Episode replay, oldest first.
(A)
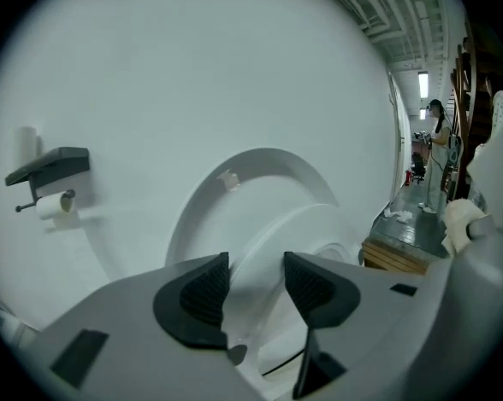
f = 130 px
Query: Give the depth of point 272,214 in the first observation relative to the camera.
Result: 22.0cm
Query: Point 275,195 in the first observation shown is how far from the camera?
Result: 22.2cm
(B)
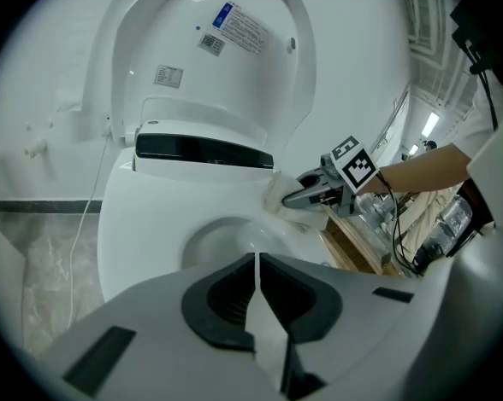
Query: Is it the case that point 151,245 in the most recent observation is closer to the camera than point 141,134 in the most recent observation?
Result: yes
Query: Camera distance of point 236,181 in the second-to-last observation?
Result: 18.2cm
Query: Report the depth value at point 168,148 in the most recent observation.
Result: 17.5cm
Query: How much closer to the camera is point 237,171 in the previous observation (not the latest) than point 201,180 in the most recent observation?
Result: 4.5cm
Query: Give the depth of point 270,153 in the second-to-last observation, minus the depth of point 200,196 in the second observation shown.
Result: -3.3cm
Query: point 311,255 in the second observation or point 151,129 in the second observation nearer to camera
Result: point 151,129 in the second observation
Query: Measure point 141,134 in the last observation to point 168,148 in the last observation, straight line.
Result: 5.2cm
